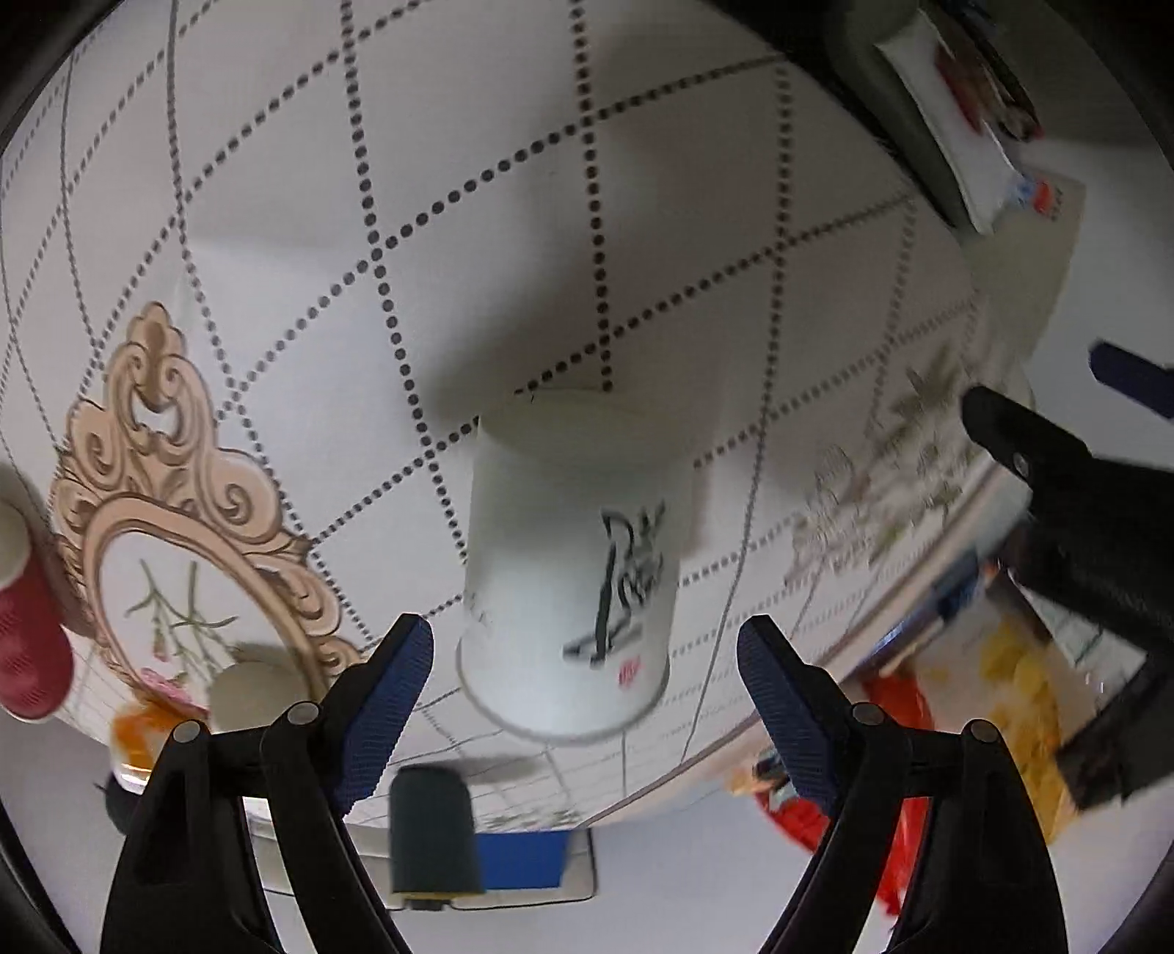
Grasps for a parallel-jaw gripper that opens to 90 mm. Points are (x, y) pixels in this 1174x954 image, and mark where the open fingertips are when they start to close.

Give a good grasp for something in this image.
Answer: [[422, 589], [699, 556]]

